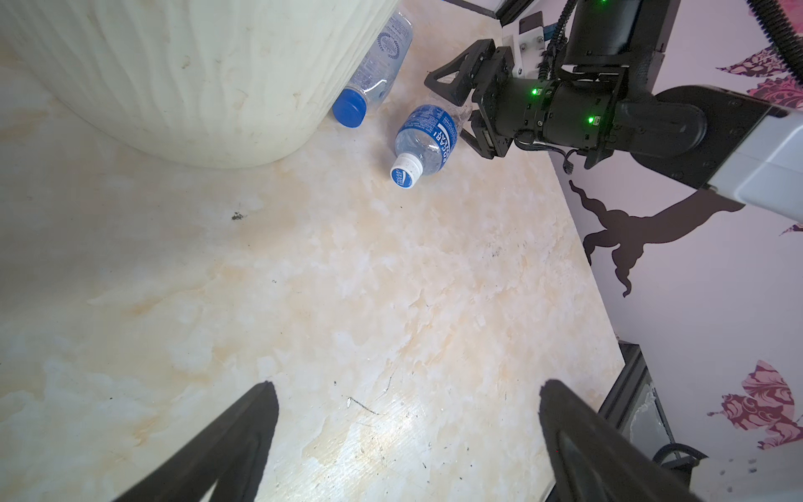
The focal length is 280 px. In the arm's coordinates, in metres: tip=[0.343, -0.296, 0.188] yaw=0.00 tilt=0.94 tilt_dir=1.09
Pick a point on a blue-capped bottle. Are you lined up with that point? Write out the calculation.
Blue-capped bottle: at (373, 73)
Where the gripper would land if lowered vertically: (291, 367)
Error right in the image ≈ 0.038 m
Error up in the image ≈ 0.266 m
Image right, in the arm's axes = (cos(yaw), sin(yaw)) = (cos(0.00), sin(0.00)) = (1.000, 0.000)
Image up, in the arm's axes = (-sin(yaw), cos(yaw)) = (0.000, 1.000)
Move = error right × image right + error up × image up = 0.038 × (1.000, 0.000) + 0.266 × (0.000, 1.000) = (0.038, 0.266) m
Goal = tip + move = (0.343, -0.296) + (0.038, 0.266) = (0.381, -0.030) m
Distance to move = √(0.038² + 0.266²) = 0.269 m
Lined up (within 0.02 m)? 0.269 ≥ 0.02, so no
